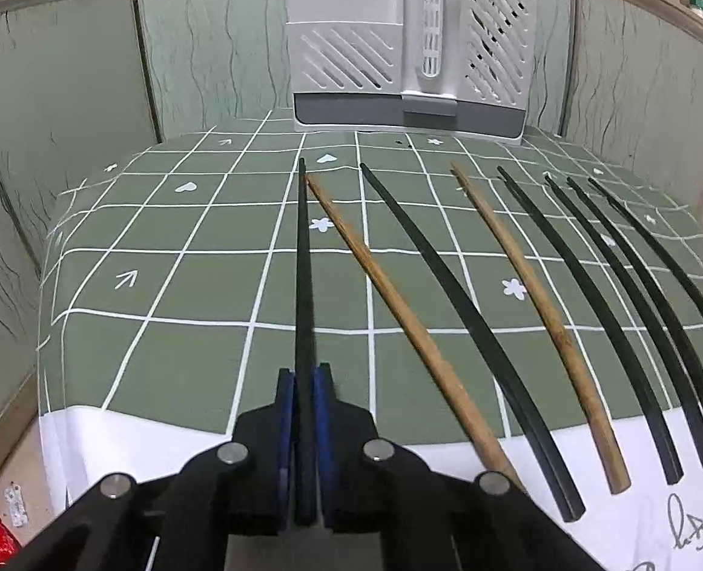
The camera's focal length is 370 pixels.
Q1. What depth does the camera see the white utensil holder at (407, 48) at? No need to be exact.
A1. 11 inches

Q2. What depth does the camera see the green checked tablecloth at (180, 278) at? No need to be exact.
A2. 7 inches

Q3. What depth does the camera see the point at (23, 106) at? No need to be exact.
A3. 15 inches

